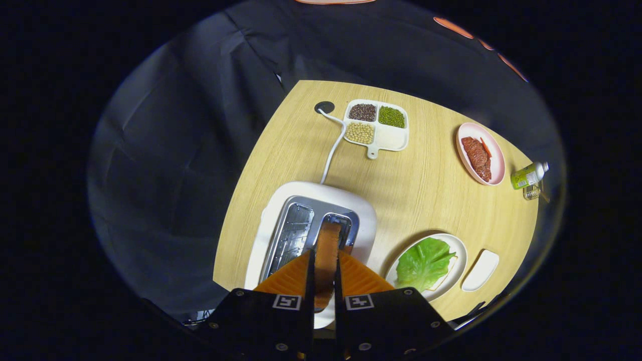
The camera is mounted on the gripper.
As seen in the photo, which lies farther from the camera: the wooden table at pixel (411, 185) or the leafy greens at pixel (424, 263)?
the wooden table
I need to know: is the white toaster at pixel (281, 210) nearer the camera than the point at (297, 128) is?
yes
Find the distance between the point at (362, 155) and the camera.
36 cm
